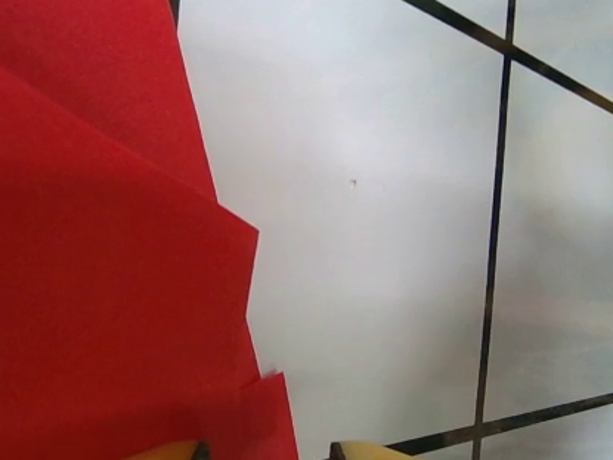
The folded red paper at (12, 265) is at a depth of 7 cm.
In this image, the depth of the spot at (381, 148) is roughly 12 cm.
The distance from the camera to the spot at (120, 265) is 8 cm.
